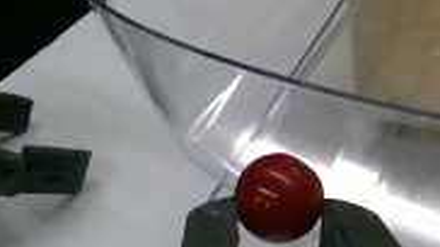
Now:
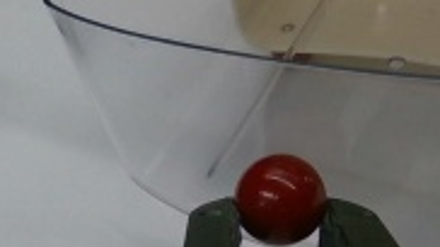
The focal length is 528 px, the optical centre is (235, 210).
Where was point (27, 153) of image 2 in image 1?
[178, 181]
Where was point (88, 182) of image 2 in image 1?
hidden
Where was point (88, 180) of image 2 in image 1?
hidden
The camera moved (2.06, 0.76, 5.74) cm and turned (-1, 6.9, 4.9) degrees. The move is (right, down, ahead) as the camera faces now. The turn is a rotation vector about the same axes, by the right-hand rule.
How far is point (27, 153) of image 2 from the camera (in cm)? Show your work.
Same point in image 1: (178, 181)
Lens distortion: small
With the camera's turn undone = (178, 181) rotated by (1, -6.9, -4.9) degrees = (110, 179)
Parallax in x = 110 - 27 = 83 px
Pixels from centre = 110 - 235 = -125 px
Depth = (focal length × move right - pixels from centre × move ahead) / parallax = (528 × 2.06 - (-125) × 5.74) / 83 = (1087.68 - (-717.5)) / 83 = 1805.18 / 83 = 21.7 cm
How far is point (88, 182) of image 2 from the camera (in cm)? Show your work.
Same point in image 1: hidden, so can't triangulate
Depth ≈ 19.8 cm
